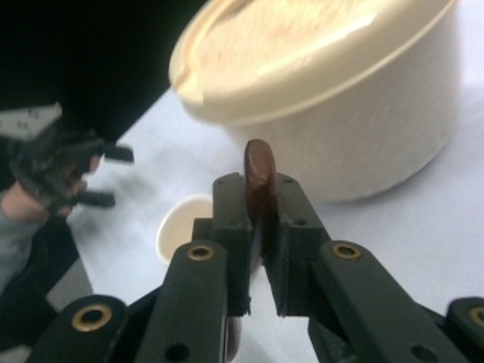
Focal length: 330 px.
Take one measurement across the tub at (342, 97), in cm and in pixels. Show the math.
Physical size: about 17.6 cm
Edges: (182, 100), (454, 100)
Size in the image = 454 - 182 = 272 px
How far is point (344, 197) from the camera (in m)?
0.249
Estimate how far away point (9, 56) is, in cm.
97.6
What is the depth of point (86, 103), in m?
1.142
